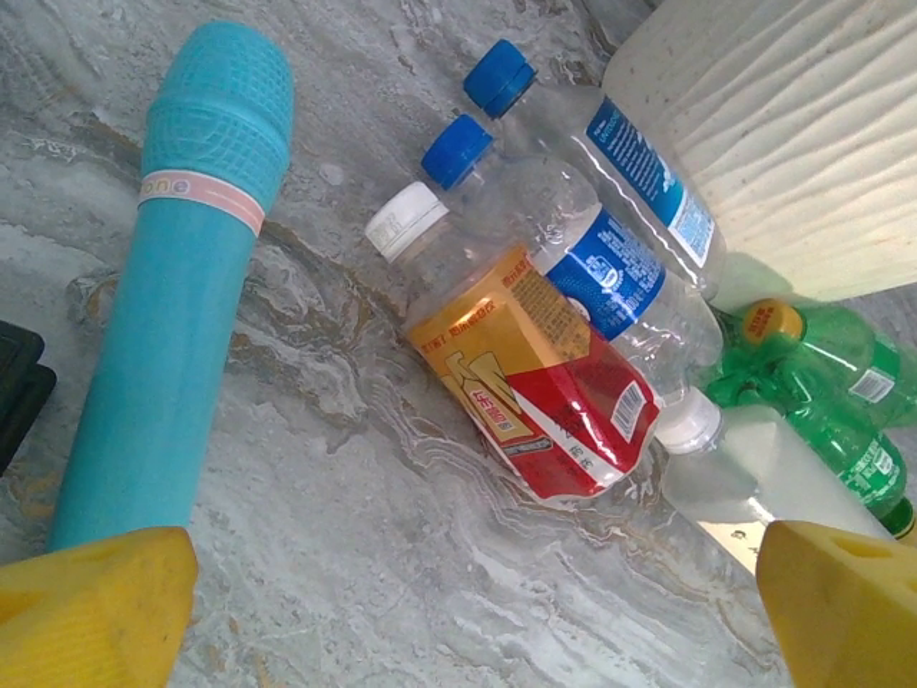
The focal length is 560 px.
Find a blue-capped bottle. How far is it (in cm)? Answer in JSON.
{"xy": [570, 122], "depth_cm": 25.1}
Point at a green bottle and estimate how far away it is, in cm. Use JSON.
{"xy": [867, 366], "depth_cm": 33.1}
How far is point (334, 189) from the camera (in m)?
0.237
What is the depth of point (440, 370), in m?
0.212
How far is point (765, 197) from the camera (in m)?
0.280
